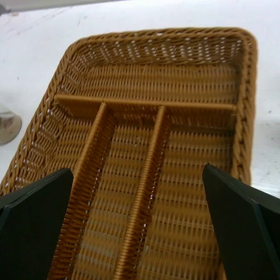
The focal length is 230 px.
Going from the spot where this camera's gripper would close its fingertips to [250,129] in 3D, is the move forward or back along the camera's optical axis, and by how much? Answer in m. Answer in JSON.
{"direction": "forward", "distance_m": 0.085}

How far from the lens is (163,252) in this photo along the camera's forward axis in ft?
0.836

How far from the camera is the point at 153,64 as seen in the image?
1.249 ft

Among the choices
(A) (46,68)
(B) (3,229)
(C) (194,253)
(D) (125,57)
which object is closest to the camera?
(B) (3,229)

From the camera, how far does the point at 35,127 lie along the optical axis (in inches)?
12.89

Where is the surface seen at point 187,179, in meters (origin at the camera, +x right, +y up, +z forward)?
(0.059, -0.050, 0.285)

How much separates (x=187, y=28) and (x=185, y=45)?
0.075ft

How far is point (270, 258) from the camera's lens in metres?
0.069

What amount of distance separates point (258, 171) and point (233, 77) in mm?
139

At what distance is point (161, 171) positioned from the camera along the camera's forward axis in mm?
297

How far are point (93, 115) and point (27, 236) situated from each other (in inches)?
10.83

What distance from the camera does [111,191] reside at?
12.08 inches

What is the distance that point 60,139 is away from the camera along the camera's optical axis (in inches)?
14.51

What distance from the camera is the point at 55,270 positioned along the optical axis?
252 mm

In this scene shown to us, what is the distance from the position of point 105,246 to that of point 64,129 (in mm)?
194

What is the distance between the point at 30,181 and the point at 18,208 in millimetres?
265

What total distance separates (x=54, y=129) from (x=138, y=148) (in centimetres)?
13.8

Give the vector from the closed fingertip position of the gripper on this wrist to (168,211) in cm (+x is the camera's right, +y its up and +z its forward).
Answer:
(3.7, -6.6, 12.5)

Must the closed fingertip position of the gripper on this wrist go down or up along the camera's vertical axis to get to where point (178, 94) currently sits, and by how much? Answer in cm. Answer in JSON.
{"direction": "up", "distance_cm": 8.9}

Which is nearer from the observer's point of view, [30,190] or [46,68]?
[30,190]

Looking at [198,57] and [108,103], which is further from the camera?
[198,57]

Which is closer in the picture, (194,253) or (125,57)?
(194,253)

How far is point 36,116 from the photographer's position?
33.6cm

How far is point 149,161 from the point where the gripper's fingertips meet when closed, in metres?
0.106

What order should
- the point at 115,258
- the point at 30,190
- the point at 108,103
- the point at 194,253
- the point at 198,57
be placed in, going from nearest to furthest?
1. the point at 30,190
2. the point at 194,253
3. the point at 115,258
4. the point at 108,103
5. the point at 198,57

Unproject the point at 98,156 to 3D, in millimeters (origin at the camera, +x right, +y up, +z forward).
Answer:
(-56, -22, 310)

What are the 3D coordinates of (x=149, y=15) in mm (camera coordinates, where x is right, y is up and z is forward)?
(18, 252, 463)
